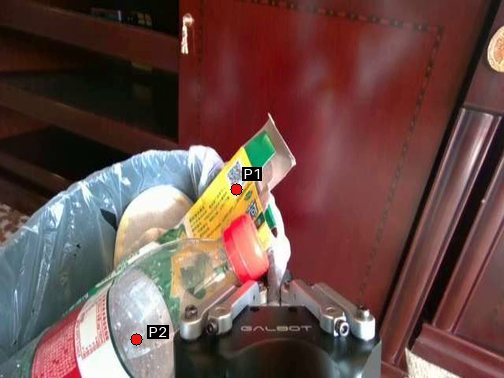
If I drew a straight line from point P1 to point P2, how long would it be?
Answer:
11.0 cm
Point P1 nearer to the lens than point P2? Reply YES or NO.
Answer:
NO
